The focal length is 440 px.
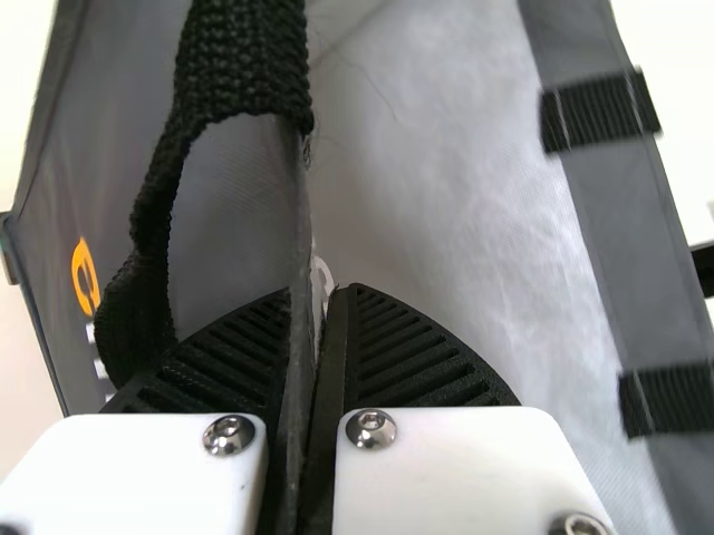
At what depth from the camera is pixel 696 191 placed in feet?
1.032

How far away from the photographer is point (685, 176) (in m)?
0.311
